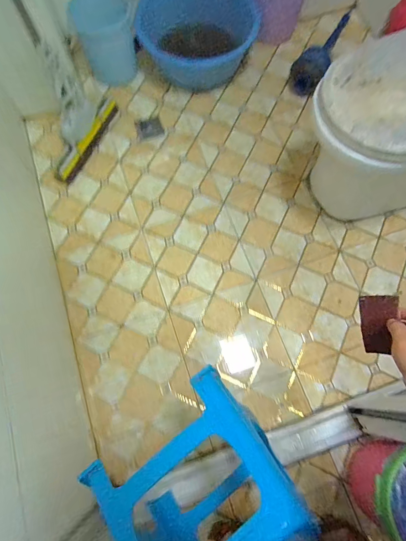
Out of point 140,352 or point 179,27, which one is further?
point 179,27

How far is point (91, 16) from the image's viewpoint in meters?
1.338

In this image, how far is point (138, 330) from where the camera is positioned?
1056 millimetres

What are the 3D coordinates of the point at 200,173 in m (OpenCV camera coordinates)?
(-0.008, -0.359, 1.265)

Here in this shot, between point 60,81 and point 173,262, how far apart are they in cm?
65.0

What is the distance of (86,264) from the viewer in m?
1.130

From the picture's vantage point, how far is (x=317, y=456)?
945 millimetres

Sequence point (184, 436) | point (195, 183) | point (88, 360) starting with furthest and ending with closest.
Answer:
1. point (195, 183)
2. point (88, 360)
3. point (184, 436)

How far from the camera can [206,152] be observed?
130.2 centimetres

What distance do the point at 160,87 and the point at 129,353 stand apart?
1.102 metres

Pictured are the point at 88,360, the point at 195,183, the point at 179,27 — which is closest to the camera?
the point at 88,360

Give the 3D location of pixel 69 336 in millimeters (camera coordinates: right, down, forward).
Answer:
(-412, 203, 1041)

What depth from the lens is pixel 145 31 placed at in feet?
4.499

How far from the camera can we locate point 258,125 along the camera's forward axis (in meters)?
1.347

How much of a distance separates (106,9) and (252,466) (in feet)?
5.270

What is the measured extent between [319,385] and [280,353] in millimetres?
142

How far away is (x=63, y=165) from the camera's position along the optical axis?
1179mm

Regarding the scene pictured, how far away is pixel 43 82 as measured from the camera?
4.342ft

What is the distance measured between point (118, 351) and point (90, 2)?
1322 millimetres

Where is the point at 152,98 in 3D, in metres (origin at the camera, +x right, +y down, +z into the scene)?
(-0.210, -0.714, 1.418)

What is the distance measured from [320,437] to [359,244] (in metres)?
0.630

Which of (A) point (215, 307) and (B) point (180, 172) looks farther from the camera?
(B) point (180, 172)

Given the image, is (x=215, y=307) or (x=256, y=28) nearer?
(x=215, y=307)
